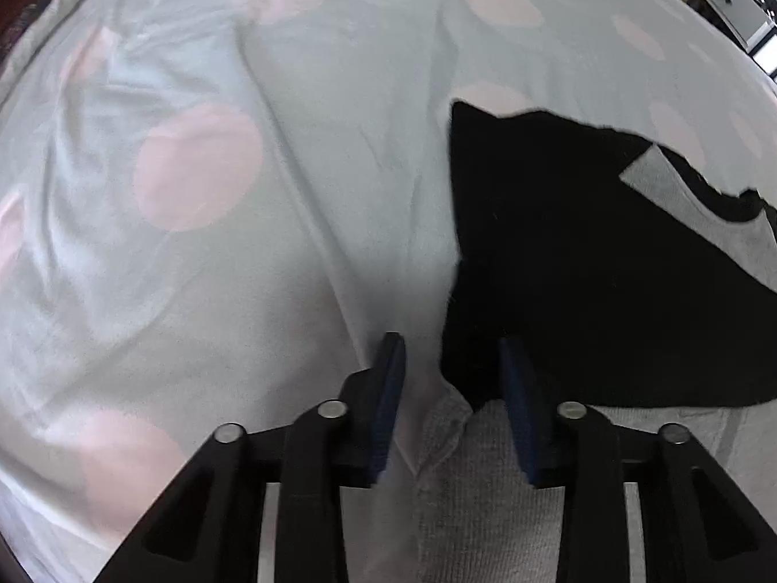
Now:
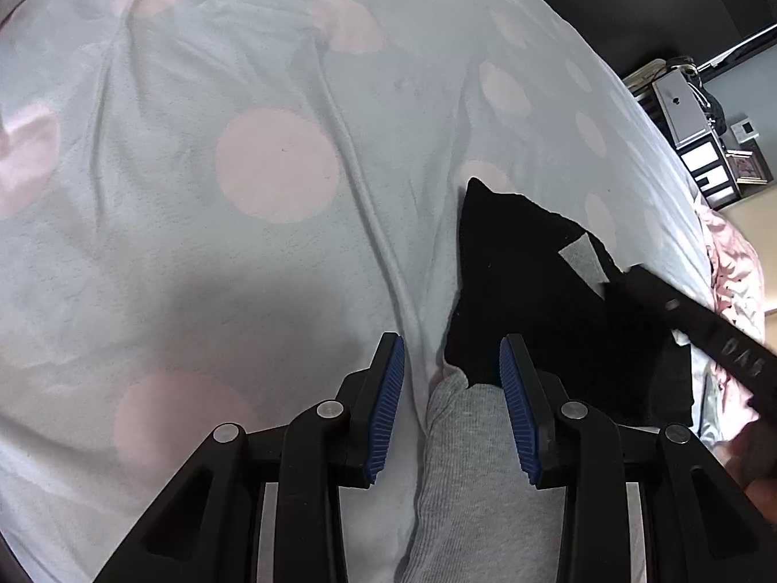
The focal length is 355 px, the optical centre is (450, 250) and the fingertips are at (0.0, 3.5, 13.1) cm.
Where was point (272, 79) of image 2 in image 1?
[190, 79]
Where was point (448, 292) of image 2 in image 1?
[443, 268]
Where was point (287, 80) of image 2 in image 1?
[205, 73]
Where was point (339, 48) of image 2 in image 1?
[267, 22]
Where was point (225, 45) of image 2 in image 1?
[146, 70]
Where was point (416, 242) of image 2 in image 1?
[379, 205]
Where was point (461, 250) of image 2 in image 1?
[455, 203]
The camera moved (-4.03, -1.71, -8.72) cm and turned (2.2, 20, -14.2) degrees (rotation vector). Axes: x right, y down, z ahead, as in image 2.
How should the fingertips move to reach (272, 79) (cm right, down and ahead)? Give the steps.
Same point in image 1: (190, 79)
Lens distortion: too large to triangulate
Depth by eye ≈ 17.2 cm
Right of the camera ≈ -10.5 cm
Down from the camera ≈ -10.1 cm
From the fingertips = (right, down, depth) - fingertips = (-10.5, -10.1, 17.2) - (0.0, 3.5, 13.1) = (-10.5, -13.6, 4.1) cm
If I closed now, would that point be between the fingertips? no
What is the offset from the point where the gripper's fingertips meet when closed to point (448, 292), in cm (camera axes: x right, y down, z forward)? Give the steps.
Same point in image 1: (443, 268)
Lens distortion: small
Corrected for the turn = (443, 268) rotated by (-2.2, -20, 14.2) degrees = (307, 265)
Disparity in x = 307 - 448 = -141 px
Pixels from centre = 307 - 450 = -143 px
Depth = (focal length × move right - pixels from centre × move ahead) / disparity = (355 × (-4.03) - (-143) × (-8.72)) / (-141) = (-1430.65 - 1246.96) / (-141) = -2677.61 / (-141) = 19.0 cm
Right of the camera = (x - centre x) × depth / focal length = (448 - 450) × 19.0 / 355 = -0.1 cm
Down from the camera = (y - centre y) × depth / focal length = (292 - 250) × 19.0 / 355 = 2.2 cm
From the fingertips = (right, down, depth) - fingertips = (-0.1, 2.2, 19.0) - (0.0, 3.5, 13.1) = (-0.1, -1.3, 5.9) cm
If I closed now, would that point be between the fingertips? no
